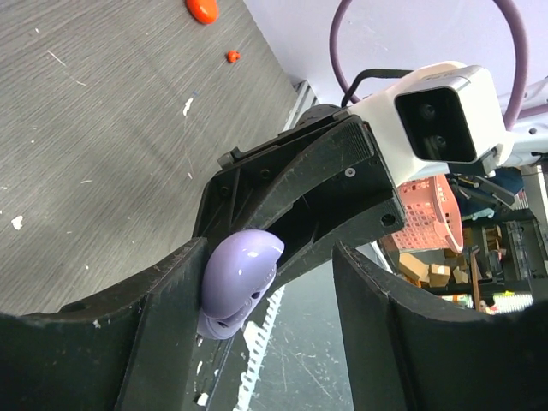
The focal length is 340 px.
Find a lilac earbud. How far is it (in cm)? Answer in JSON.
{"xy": [241, 269], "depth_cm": 12.9}
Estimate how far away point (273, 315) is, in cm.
47.8
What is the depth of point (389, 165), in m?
0.199
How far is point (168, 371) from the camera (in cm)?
9.2
